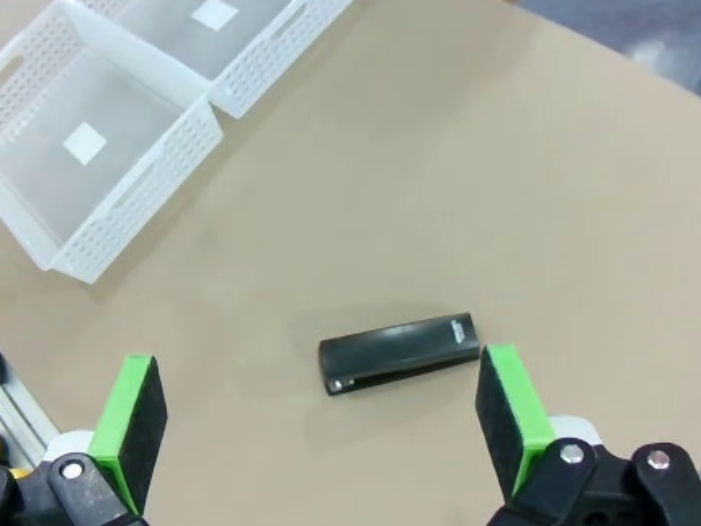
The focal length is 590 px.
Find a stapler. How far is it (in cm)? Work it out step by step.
Pixel: (401, 353)
Edge pixels: (319, 369), (476, 338)
Size in the image = √((476 - 319)² + (369 - 338)²) = 160 px
Actual size ≈ 11.3 cm
Depth = focal length · actual size / size in the image = 590 · 11.3 / 160 = 41.7 cm
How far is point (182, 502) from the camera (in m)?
0.42
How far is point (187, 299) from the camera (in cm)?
50.4
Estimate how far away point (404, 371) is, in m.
0.42
